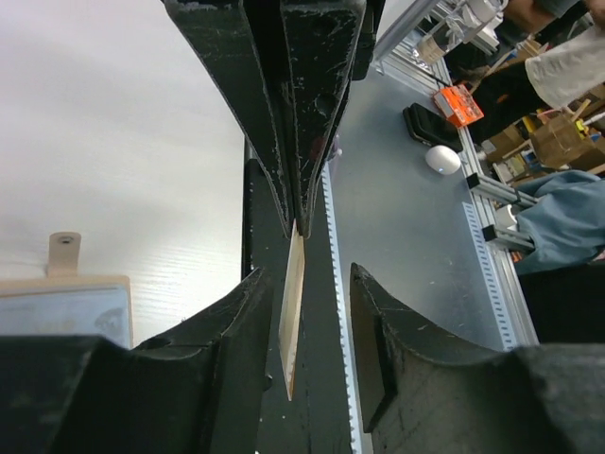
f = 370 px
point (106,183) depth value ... 36.4 cm.
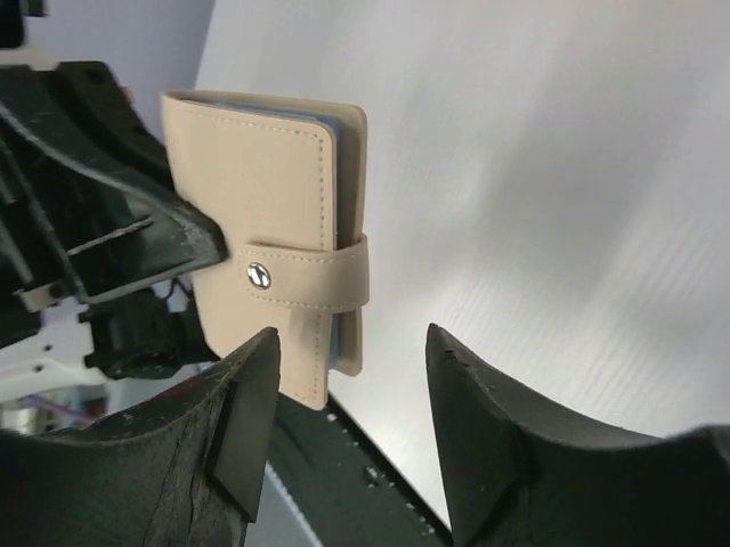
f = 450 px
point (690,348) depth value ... 23.0 cm.
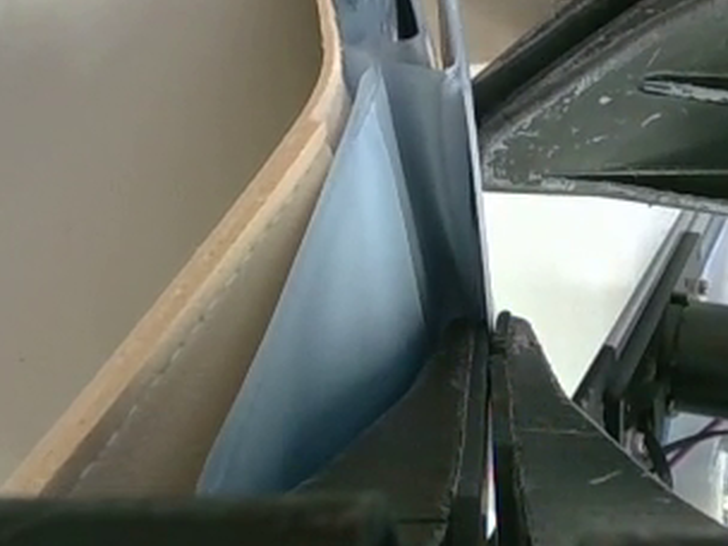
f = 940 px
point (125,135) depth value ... 14.2 cm.
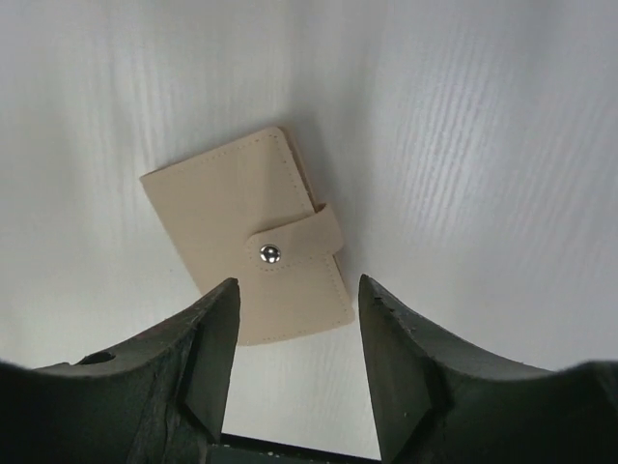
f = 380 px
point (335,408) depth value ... 24.7 cm.
